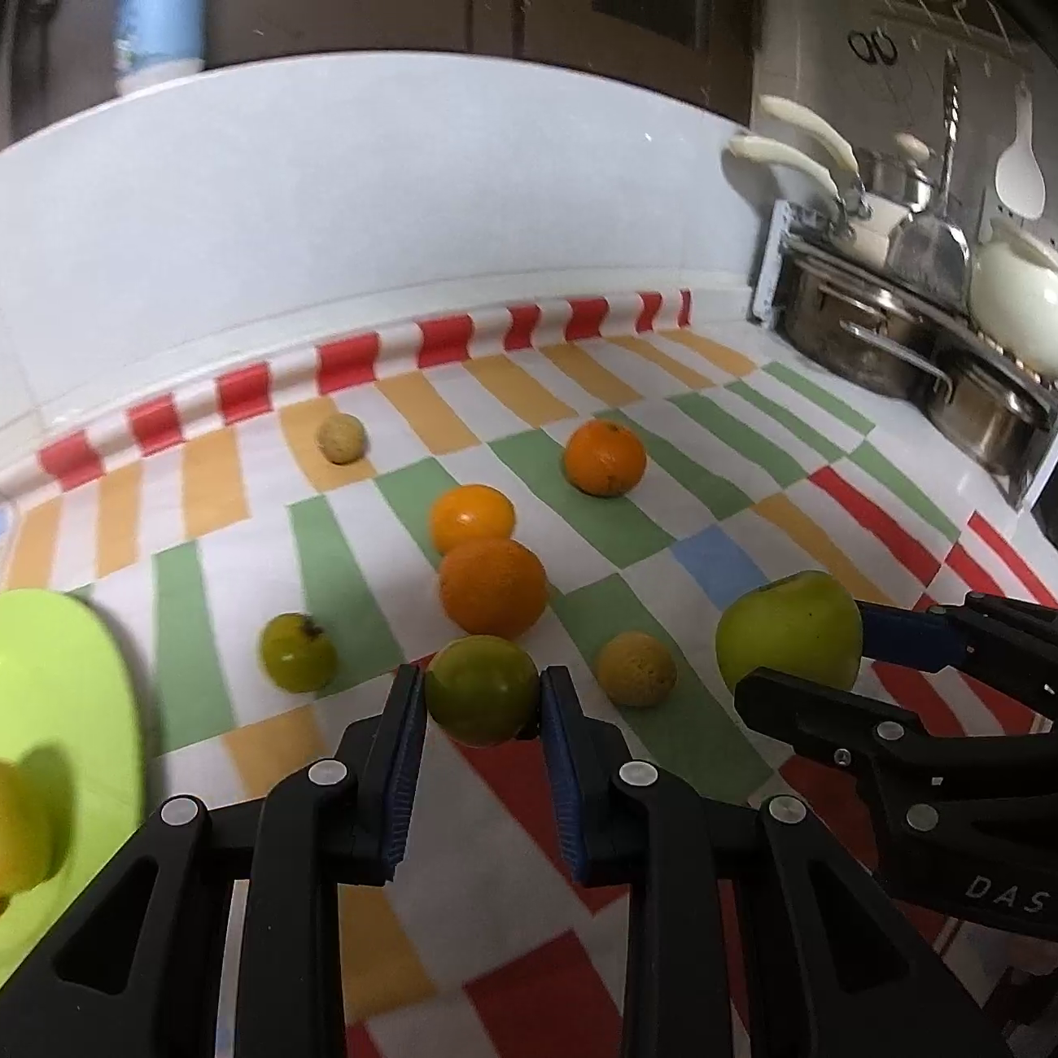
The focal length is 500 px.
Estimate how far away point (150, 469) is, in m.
0.27
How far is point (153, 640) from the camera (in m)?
0.18
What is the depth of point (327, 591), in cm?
20.8
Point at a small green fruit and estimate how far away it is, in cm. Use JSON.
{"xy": [480, 688], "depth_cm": 11.6}
